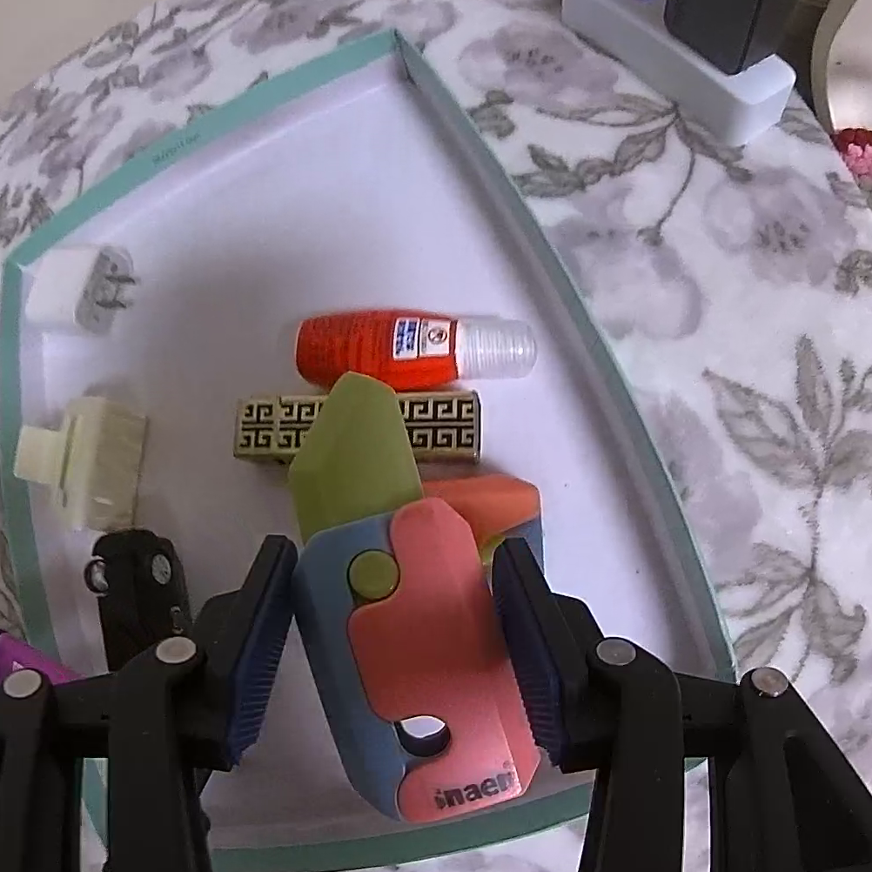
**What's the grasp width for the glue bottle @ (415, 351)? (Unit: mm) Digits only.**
25

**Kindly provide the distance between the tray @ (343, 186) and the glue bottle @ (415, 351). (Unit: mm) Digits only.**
93

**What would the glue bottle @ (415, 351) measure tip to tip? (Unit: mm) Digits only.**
76

